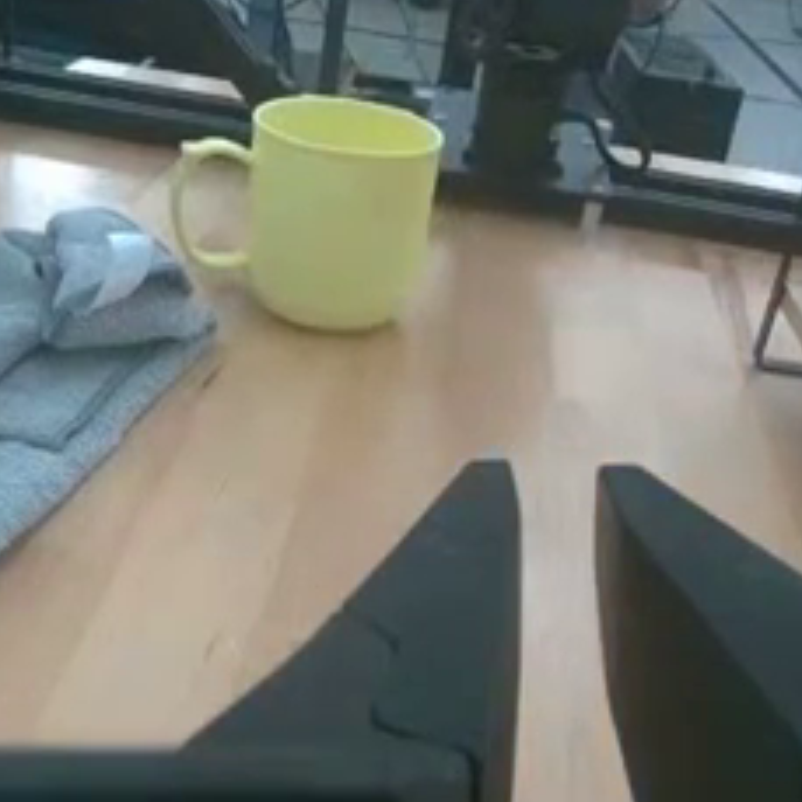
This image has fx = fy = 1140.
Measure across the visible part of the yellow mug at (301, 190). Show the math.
Actual span ≈ 10.6 cm
Opposite edges: (285, 319), (313, 97)
Span in the image = √((313 − 285)² + (319 − 97)²) = 224 px
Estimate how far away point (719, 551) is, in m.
0.084
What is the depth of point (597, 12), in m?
0.676
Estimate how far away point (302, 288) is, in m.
0.510
